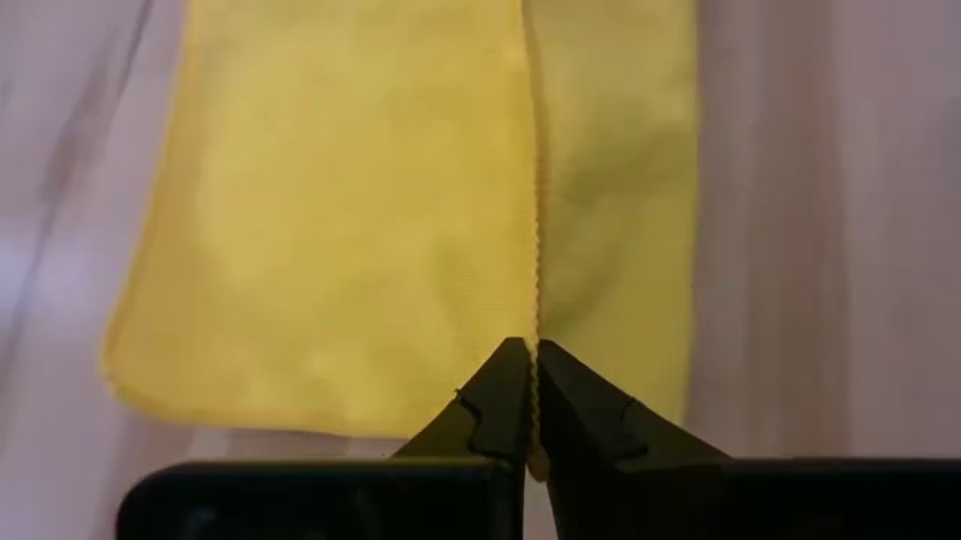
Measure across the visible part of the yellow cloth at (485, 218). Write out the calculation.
Physical size ≈ 20.9 cm
Edge pixels: (149, 218), (691, 218)
Apparent size = 691 - 149 = 542 px
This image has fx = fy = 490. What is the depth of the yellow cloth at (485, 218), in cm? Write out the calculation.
Depth = focal length · physical size / apparent size = 490 · 20.9 / 542 = 18.9 cm
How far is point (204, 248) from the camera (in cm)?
18.9
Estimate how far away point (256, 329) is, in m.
0.181
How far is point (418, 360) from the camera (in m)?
0.171
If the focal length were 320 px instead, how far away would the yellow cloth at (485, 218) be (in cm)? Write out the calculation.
Depth = focal length · physical size / apparent size = 320 · 20.9 / 542 = 12.3 cm
